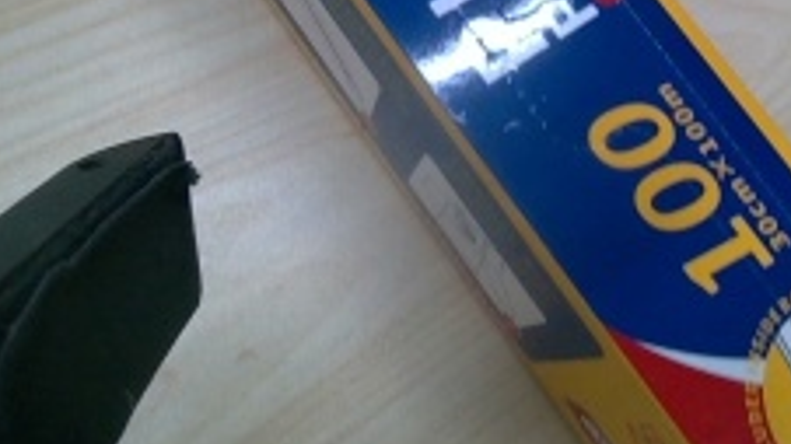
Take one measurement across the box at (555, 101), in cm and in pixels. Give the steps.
Real size ≈ 6.6 cm
Endpoints: (421, 209), (675, 5)
Size in the image = √((675 - 421)² + (209 - 5)²) = 326 px
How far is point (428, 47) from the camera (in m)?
0.125
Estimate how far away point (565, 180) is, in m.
0.123
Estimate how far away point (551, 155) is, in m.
0.124
